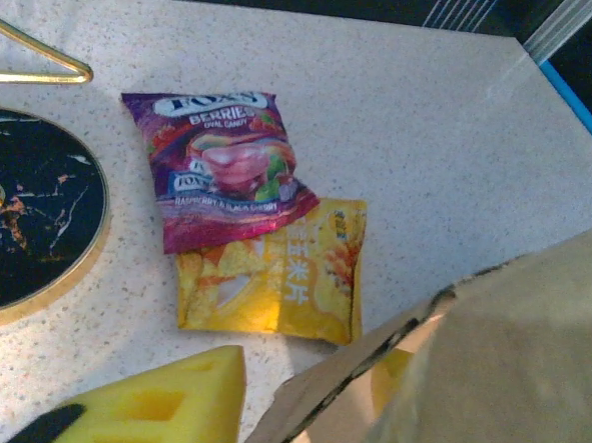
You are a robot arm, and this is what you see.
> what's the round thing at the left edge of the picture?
it's a flat, dark, marble-patterned disc with a gold rim.
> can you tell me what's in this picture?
two snack packets, one purple and one yellow, lie on a speckled light surface with a round dark gold-rimmed item at the left, some brown cardboard at the lower right and a yellow gripper finger at the bottom.
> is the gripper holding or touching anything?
there's brown cardboard right by the gripper, but it's hard to tell if it's being held.
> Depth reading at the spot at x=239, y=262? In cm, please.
27.6
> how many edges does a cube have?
twelve edges
